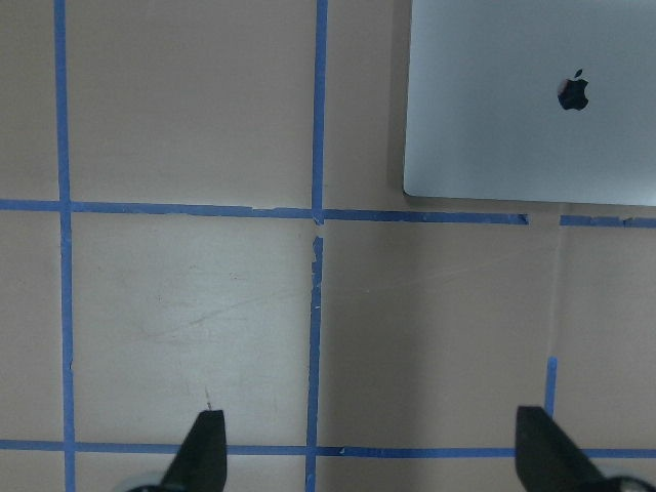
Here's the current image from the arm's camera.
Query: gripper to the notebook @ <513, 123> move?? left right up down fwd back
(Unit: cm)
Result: Right 15.6 centimetres, up 14.1 centimetres, forward 30.6 centimetres.
